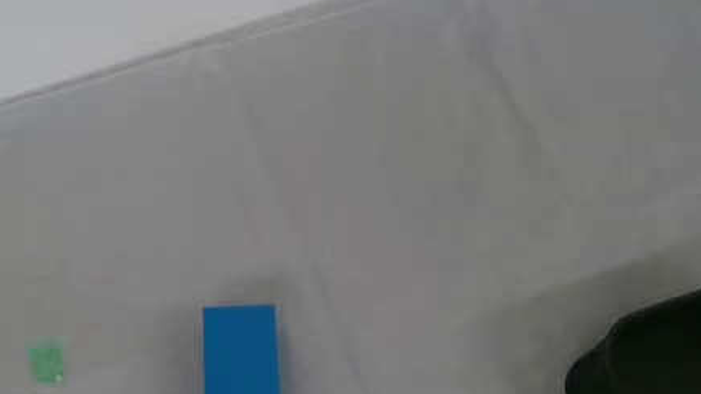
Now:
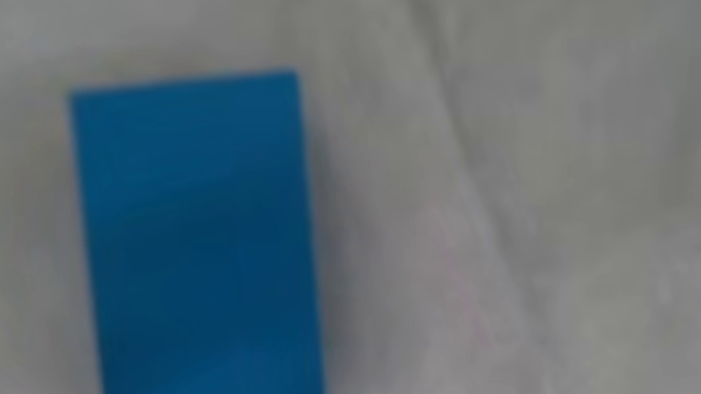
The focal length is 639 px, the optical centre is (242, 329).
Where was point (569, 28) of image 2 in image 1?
[380, 296]
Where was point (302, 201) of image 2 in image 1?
[278, 339]
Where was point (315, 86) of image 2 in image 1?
[287, 312]
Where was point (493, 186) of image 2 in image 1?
[354, 350]
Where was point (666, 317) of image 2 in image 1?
out of view
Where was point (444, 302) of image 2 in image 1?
[336, 392]
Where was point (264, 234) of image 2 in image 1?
[265, 349]
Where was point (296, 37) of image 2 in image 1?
[280, 295]
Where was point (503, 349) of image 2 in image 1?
out of view
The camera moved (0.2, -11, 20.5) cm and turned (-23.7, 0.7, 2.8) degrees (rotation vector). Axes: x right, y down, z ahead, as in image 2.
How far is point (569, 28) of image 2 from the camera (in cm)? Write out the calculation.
In image 1: (380, 296)
Lens distortion: small
With the camera's turn undone = (380, 296) rotated by (23.7, -0.7, -2.8) degrees = (379, 1)
Parallax in x = 379 − 569 = -190 px
Pixels from centre = 379 − 242 = 137 px
Depth = (focal length × move right − pixels from centre × move ahead) ÷ parallax = (639 × 0.2 − 137 × 20.5) ÷ (-190) = (127.8 − 2808.5) ÷ (-190) = -2680.7 ÷ (-190) = 14.1 cm
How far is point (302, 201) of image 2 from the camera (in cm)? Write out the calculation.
In image 1: (278, 339)
Lens distortion: small
With the camera's turn undone = (278, 339) rotated by (23.7, -0.7, -2.8) degrees = (266, 59)
Parallax in y = 59 − 201 = -142 px
Pixels from centre = 59 − 329 = -270 px
Depth = (focal length × move down − pixels from centre × move ahead) ÷ parallax = (639 × (-11) − (-270) × 20.5) ÷ (-142) = (-7029 − (-5535)) ÷ (-142) = -1494 ÷ (-142) = 10.5 cm
